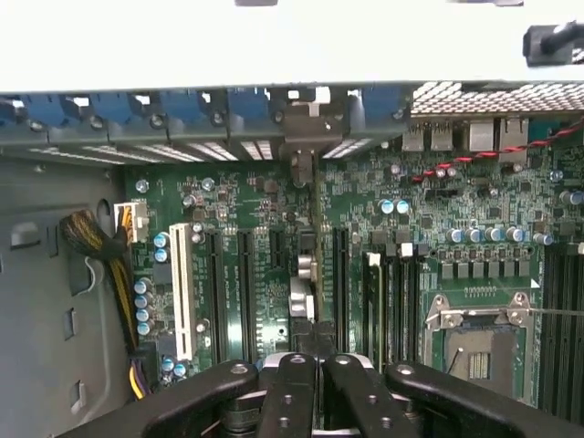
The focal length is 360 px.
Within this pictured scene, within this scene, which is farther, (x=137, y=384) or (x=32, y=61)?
(x=137, y=384)

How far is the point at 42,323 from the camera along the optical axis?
157mm

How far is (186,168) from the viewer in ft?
0.75

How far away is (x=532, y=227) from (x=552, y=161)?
0.05m

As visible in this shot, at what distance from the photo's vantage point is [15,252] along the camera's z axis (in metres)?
0.14

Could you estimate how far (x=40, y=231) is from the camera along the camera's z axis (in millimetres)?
156

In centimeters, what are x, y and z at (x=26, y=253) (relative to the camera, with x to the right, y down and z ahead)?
(-11.0, 1.2, 14.8)

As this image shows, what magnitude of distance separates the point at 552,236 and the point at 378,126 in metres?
0.19

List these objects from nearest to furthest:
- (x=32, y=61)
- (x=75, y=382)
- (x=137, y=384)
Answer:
(x=32, y=61) < (x=75, y=382) < (x=137, y=384)

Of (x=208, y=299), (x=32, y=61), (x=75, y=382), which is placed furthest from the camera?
(x=208, y=299)

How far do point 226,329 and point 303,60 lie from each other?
0.640 ft

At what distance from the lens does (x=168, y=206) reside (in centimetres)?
22.9

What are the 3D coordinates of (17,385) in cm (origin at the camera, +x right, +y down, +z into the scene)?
(-10.8, 6.4, 14.1)

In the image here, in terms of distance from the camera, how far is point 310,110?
12.0 cm

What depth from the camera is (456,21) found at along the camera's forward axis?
0.08 meters

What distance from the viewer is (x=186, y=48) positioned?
0.257ft

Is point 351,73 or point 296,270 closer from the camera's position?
point 351,73

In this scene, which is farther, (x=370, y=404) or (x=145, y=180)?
(x=145, y=180)

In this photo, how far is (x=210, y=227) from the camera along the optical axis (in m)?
0.23

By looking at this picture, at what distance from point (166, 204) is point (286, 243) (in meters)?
0.08

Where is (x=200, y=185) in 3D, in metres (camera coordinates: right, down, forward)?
(-0.058, -0.024, 0.229)

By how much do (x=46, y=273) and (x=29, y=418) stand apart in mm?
60

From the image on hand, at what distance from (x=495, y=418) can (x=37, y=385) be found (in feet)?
0.57
